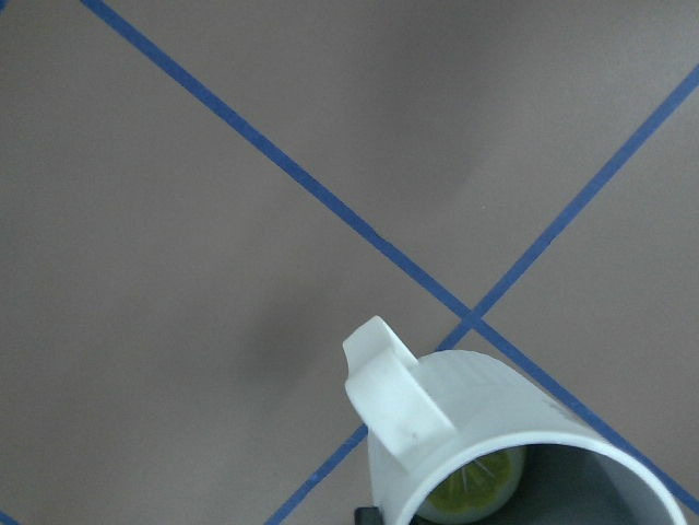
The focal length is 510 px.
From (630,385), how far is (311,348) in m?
0.25

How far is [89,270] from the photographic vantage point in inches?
15.11

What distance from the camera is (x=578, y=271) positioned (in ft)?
1.23

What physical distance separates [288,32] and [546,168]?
0.20 metres

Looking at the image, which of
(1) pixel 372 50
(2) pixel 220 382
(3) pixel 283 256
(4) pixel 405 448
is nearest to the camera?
(4) pixel 405 448

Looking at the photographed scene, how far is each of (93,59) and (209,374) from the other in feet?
0.80

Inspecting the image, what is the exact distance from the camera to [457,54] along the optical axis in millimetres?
344

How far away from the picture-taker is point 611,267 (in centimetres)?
37.3

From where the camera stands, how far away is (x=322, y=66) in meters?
0.35

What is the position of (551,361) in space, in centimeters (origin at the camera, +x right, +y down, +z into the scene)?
(15.5, 7.4, 39.1)

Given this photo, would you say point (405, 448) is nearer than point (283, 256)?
Yes

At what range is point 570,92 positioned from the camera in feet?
1.14

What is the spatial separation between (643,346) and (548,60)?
0.732ft

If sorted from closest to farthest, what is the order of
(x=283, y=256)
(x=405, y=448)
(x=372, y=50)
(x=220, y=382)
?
(x=405, y=448) < (x=372, y=50) < (x=283, y=256) < (x=220, y=382)

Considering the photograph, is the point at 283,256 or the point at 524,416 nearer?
the point at 524,416

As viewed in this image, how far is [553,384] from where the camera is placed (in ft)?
1.29

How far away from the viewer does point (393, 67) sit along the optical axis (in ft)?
1.14

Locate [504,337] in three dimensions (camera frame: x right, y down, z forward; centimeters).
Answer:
(11.7, 5.5, 38.8)

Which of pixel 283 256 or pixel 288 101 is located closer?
pixel 288 101

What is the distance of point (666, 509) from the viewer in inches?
6.01

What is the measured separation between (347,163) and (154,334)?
0.20 m

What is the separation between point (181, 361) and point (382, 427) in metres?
0.29

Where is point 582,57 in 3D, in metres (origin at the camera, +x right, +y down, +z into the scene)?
(0.157, -0.140, 0.342)
